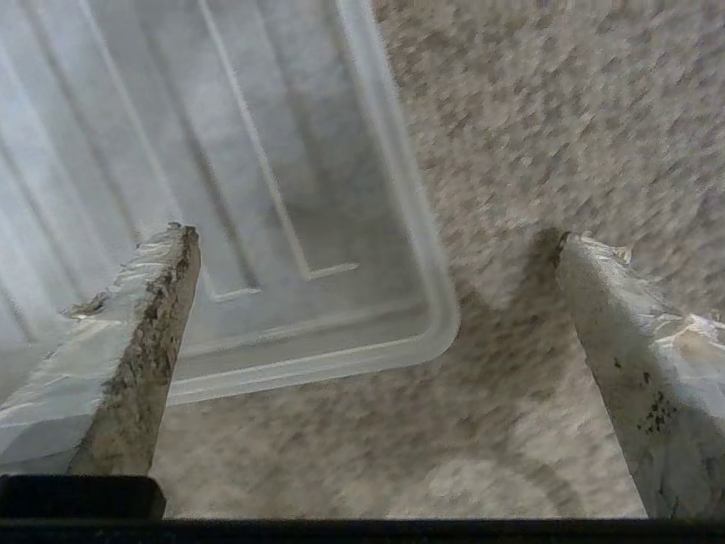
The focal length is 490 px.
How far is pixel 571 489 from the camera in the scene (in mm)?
180

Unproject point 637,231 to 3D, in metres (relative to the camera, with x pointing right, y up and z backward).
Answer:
(0.079, 0.012, -0.144)

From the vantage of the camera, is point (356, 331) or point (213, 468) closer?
point (356, 331)

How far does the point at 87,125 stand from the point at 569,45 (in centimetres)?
14.8

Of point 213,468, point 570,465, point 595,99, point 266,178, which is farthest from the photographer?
point 213,468

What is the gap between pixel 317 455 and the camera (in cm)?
19.3

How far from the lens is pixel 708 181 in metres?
0.137

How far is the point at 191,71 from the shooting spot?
14.6 centimetres

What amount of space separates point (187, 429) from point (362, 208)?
121 millimetres

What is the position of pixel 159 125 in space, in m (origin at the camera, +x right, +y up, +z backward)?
(-0.065, 0.047, -0.153)

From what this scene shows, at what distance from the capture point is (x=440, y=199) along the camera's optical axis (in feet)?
0.488

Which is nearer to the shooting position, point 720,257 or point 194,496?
point 720,257

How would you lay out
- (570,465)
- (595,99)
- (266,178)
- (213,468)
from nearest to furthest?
(595,99)
(266,178)
(570,465)
(213,468)

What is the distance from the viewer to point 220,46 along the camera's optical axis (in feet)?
0.466

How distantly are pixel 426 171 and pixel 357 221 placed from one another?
0.026 metres

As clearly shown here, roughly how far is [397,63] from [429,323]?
0.081 meters

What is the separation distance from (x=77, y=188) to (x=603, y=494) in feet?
0.713

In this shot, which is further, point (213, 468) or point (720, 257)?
point (213, 468)

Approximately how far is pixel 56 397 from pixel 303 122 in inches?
4.04

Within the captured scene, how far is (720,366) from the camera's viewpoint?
82 mm

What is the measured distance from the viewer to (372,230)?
15.6 centimetres

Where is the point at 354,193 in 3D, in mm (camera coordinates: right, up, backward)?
(-3, 24, -152)

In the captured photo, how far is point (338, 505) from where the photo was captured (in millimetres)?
200
